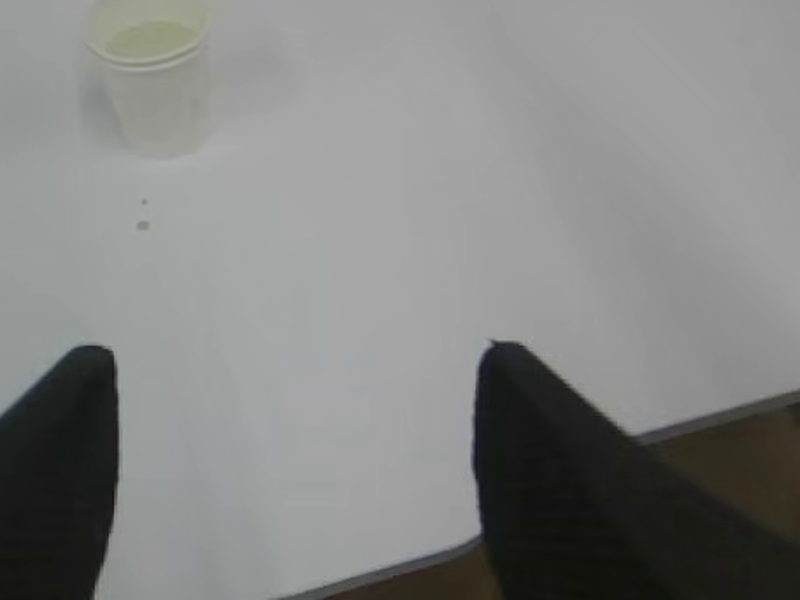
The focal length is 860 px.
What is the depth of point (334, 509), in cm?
37.9
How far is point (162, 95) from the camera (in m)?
0.480
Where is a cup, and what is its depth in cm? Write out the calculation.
Pixel: (150, 25)
Endpoints: (103, 69), (208, 66)
Size in pixels = √((208 − 103)² + (69 − 66)²) = 105 px
Actual size ≈ 5.8 cm
Distance = focal length × actual size ÷ size in pixels = 860 × 5.8 ÷ 105 = 47.5 cm
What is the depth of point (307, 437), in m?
0.401
